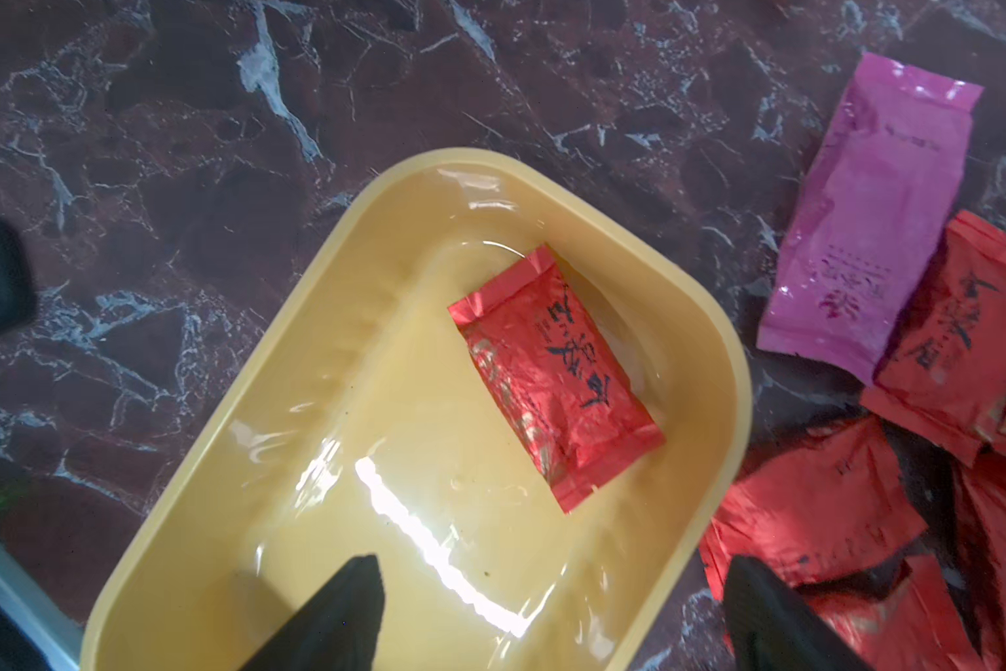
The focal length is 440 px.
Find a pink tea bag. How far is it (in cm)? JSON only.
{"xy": [866, 211], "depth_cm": 19.6}
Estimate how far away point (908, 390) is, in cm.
20.2
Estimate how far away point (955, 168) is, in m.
0.194
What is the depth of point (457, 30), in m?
0.233
